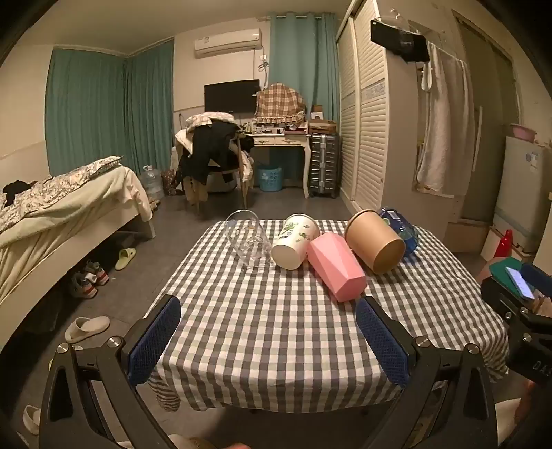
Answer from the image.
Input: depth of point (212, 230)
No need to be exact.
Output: 19in.
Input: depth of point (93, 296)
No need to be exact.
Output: 35in.
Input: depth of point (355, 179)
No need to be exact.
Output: 70in.
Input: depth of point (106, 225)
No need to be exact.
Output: 40in.
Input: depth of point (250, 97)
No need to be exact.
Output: 87in.
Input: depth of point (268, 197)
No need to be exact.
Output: 92in.
